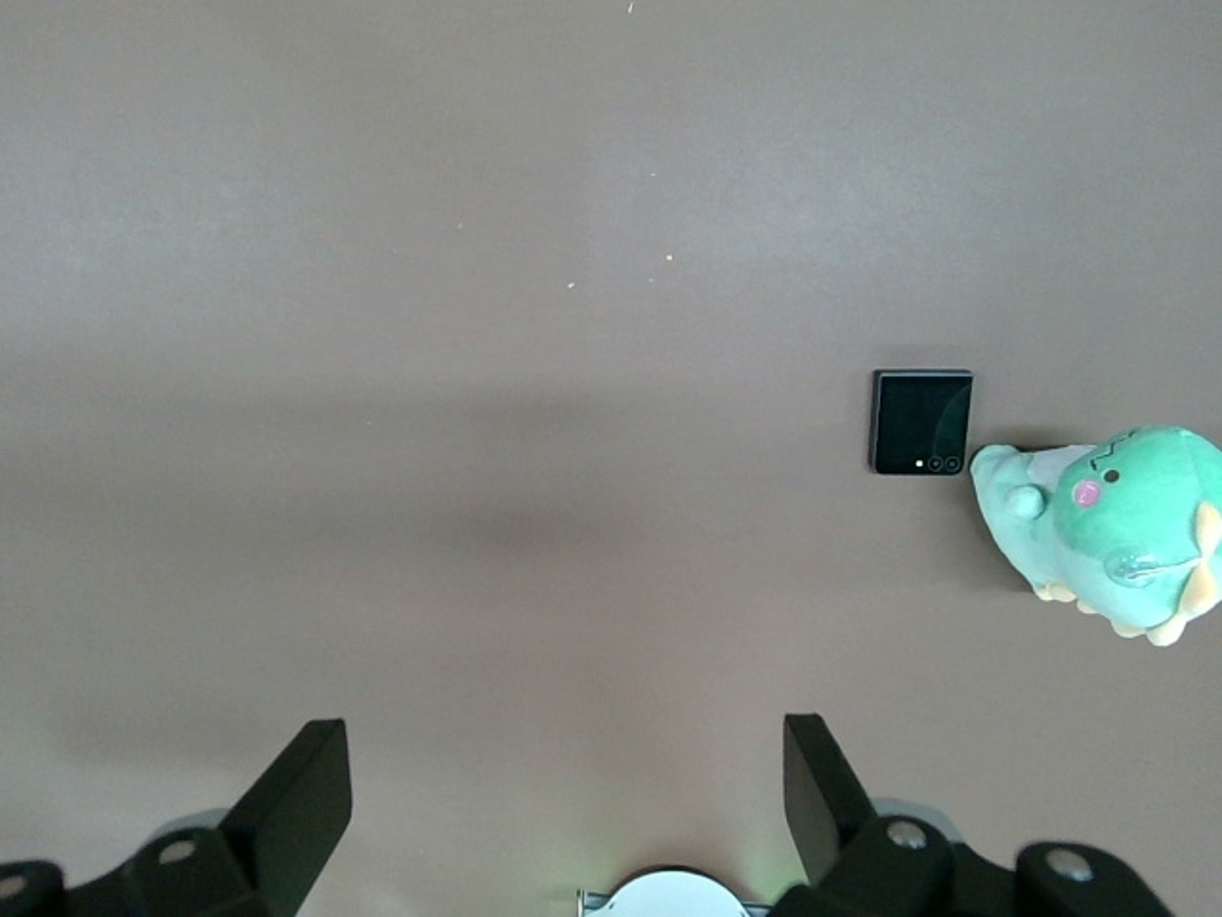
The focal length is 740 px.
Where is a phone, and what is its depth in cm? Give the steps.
Location: (919, 425)
Opposite edges: (917, 475), (923, 370)
Span in the image = sqrt((923 - 917)^2 + (475 - 370)^2) = 105 px
Actual span: about 8.5 cm
Distance from the camera = focal length * actual span / span in the image = 740 * 8.5 / 105 = 59.9 cm
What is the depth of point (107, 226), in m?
0.604
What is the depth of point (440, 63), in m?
0.556
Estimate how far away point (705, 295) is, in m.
0.583
